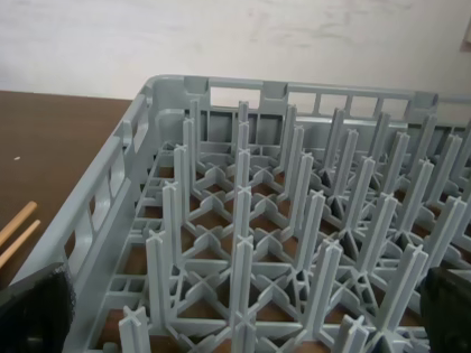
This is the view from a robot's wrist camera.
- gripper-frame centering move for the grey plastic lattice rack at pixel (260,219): Right: 1.3 cm, down: 14.2 cm.
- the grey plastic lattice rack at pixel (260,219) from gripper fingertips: 27.2 cm.
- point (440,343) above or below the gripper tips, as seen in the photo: Below.
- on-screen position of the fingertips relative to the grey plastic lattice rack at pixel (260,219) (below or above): Below.
